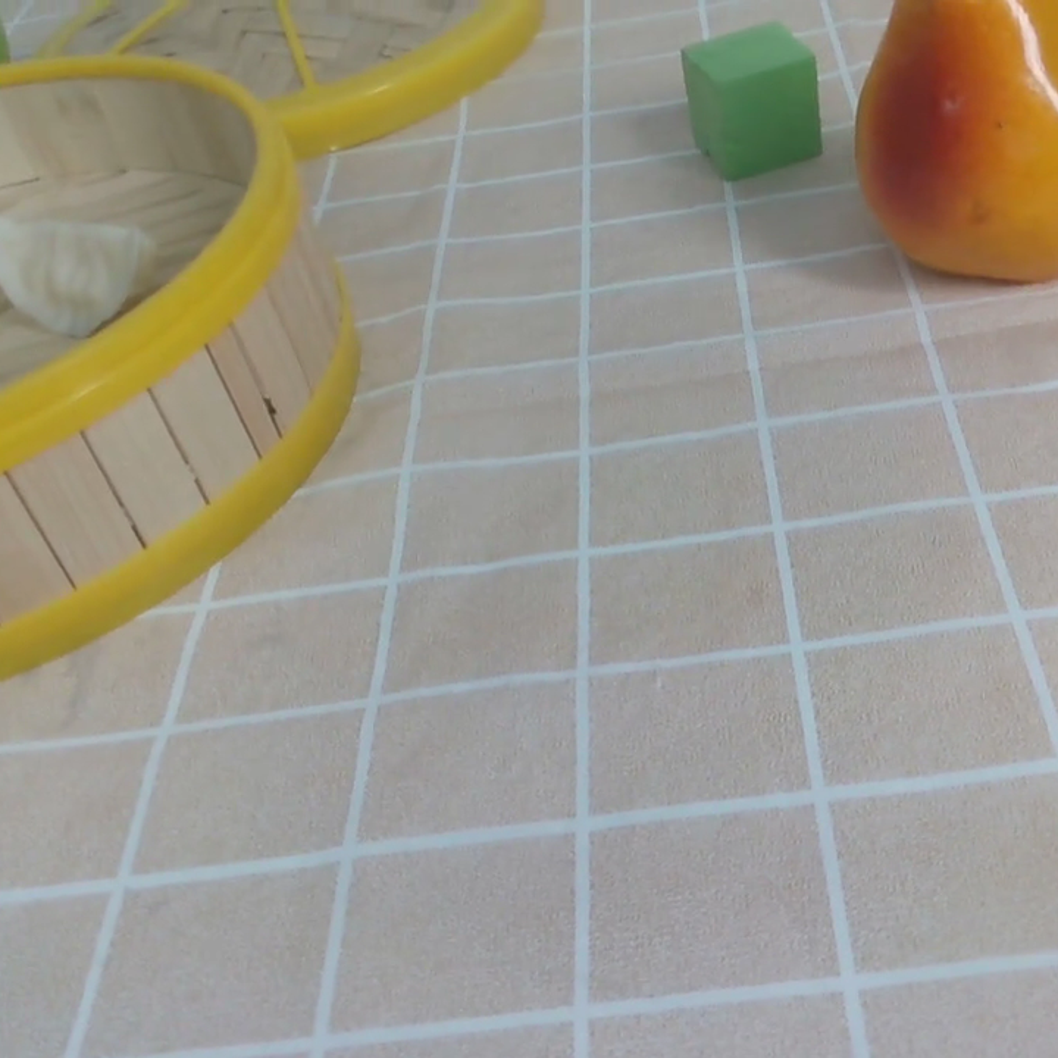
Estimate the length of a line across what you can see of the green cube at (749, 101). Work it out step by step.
True size ≈ 4.5 cm
Endpoints: (690, 118), (818, 83)
Size in the image = √((818 − 690)² + (118 − 83)²) = 133 px
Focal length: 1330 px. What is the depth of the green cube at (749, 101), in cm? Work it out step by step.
Distance = focal length × true size ÷ size in the image = 1330 × 4.5 ÷ 133 = 45.0 cm
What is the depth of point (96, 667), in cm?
33.2
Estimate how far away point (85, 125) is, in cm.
45.9
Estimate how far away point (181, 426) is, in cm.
33.2
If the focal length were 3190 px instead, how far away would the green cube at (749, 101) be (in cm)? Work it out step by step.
Distance = focal length × true size ÷ size in the image = 3190 × 4.5 ÷ 133 = 107.9 cm
